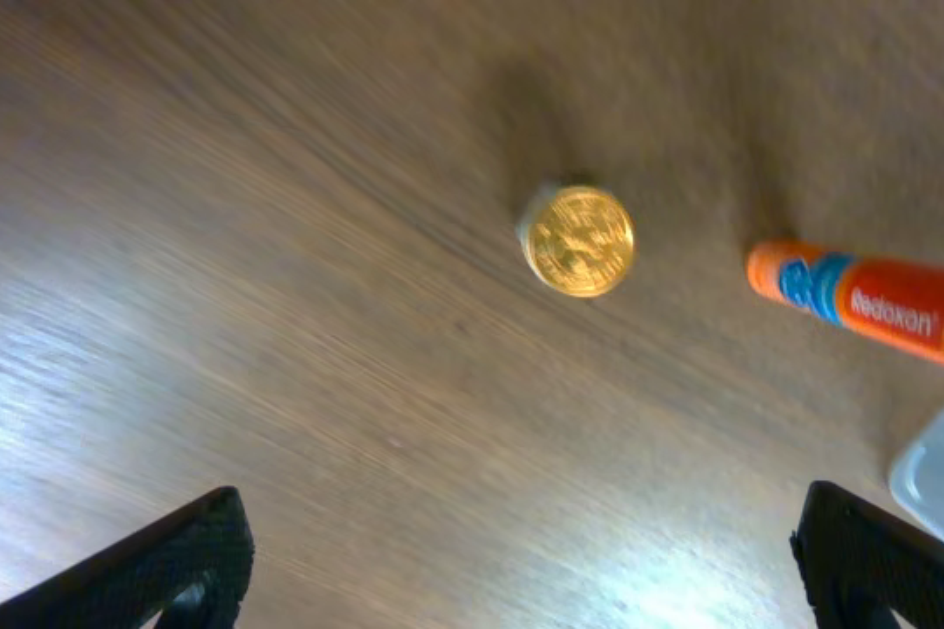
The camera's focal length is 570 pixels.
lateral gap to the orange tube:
0.109 m right
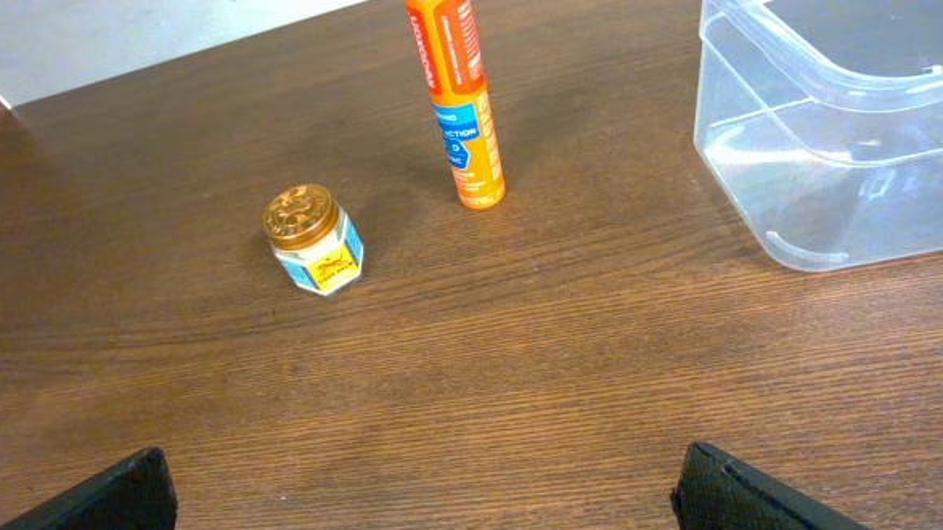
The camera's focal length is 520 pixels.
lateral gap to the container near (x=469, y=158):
0.021 m right
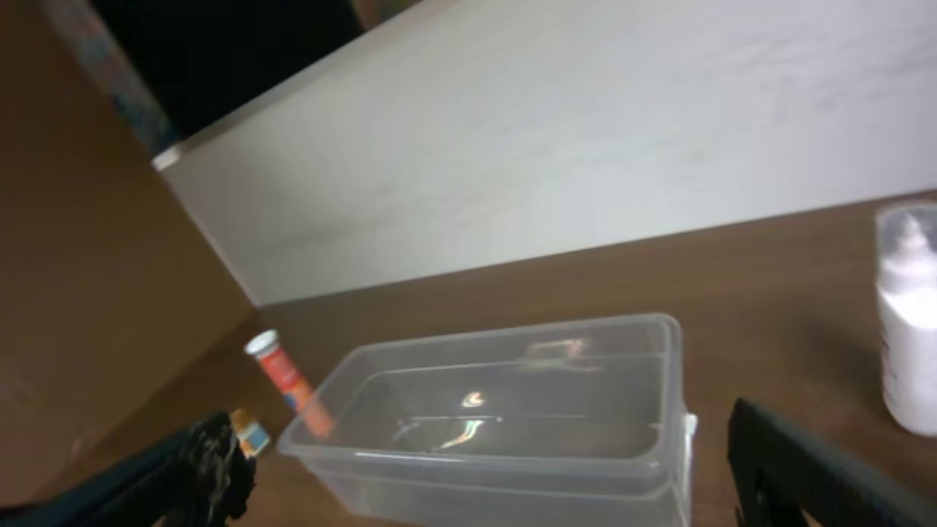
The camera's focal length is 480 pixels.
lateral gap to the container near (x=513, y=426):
0.044 m right
